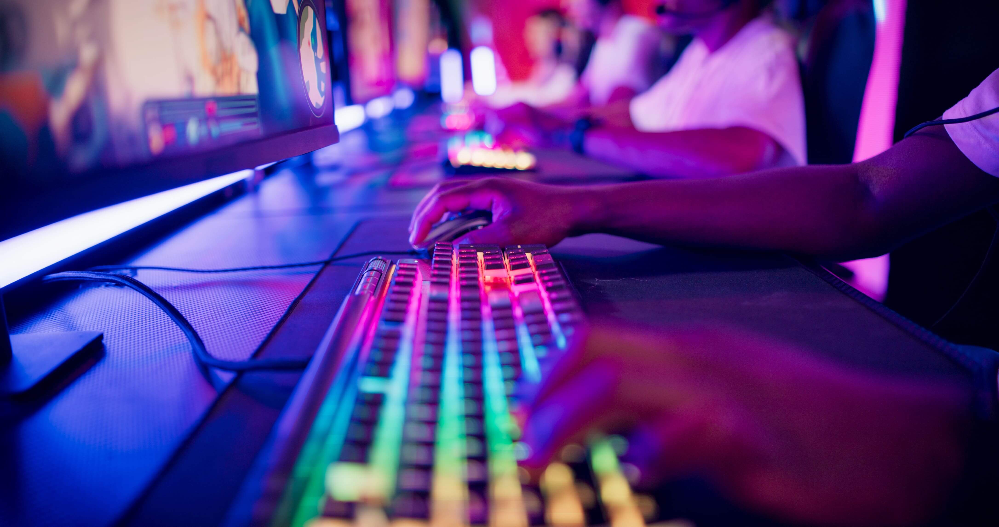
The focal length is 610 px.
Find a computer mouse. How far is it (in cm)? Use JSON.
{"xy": [456, 227], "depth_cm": 57.2}
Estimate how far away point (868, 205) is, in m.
0.531
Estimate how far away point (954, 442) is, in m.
0.292
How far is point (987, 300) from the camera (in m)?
0.722
